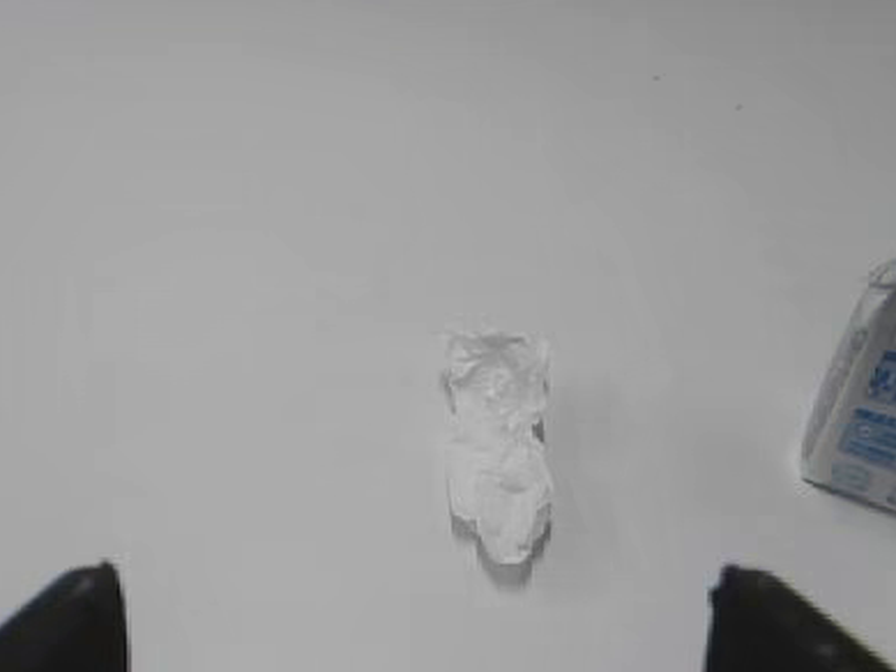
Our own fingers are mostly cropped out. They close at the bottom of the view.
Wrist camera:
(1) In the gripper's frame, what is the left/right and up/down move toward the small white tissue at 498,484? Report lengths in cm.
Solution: right 3.4, down 11.8
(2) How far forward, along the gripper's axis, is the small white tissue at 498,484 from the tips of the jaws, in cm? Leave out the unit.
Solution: 27.1
